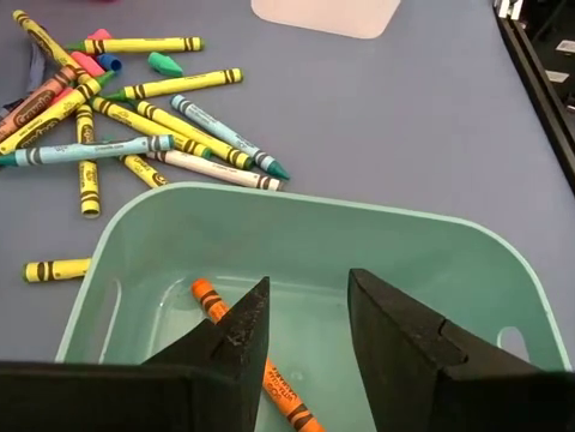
Between the point at <292, 201> and the point at <121, 126>, the one that comes first in depth is the point at <292, 201>.
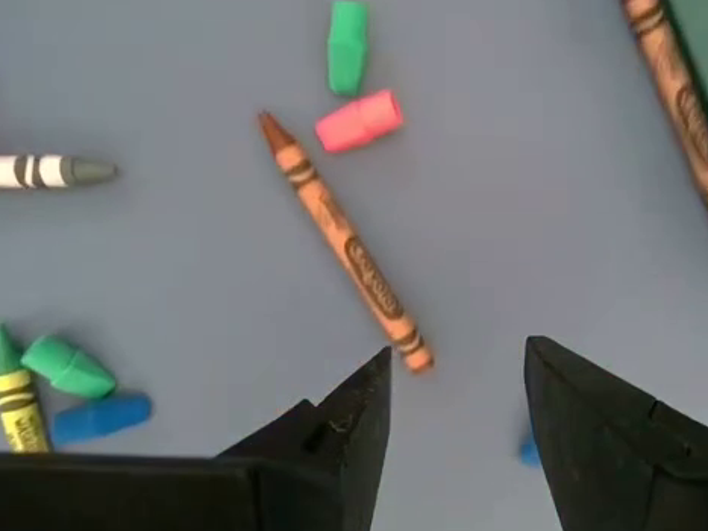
Between the point at <49, 18> and the point at <501, 480>, the one that comes first in depth is the point at <49, 18>.
